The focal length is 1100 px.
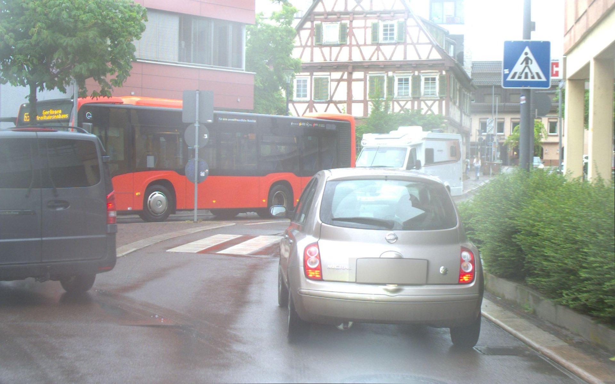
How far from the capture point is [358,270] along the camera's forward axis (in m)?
8.75

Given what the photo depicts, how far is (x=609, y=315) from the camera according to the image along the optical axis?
9.33m

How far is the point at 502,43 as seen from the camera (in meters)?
13.5

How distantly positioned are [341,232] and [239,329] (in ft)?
6.55

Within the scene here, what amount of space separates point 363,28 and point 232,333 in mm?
50859

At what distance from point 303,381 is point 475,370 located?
53.4 inches

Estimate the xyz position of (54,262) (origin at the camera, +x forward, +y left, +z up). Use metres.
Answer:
(11.30, 2.59, -0.76)

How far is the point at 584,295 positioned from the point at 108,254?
4979mm

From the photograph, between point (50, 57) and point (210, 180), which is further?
point (210, 180)

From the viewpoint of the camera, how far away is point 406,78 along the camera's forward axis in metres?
59.4

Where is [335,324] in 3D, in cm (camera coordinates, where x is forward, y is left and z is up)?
(870, -24, -107)

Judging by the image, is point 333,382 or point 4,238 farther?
point 4,238

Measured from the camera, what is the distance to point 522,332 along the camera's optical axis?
1032 centimetres

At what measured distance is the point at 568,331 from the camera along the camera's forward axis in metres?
10.2

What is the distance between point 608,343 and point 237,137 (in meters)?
23.7

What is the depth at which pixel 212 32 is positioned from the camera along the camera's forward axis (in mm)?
35841

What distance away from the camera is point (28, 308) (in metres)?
11.0

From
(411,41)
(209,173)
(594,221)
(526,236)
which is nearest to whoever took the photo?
(594,221)

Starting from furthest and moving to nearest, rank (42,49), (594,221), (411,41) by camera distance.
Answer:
(411,41), (42,49), (594,221)

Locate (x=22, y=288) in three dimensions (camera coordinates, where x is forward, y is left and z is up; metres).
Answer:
(11.05, 2.85, -1.00)

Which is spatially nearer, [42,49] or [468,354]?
[468,354]

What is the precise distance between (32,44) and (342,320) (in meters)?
12.3

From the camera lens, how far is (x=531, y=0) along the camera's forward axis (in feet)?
44.0
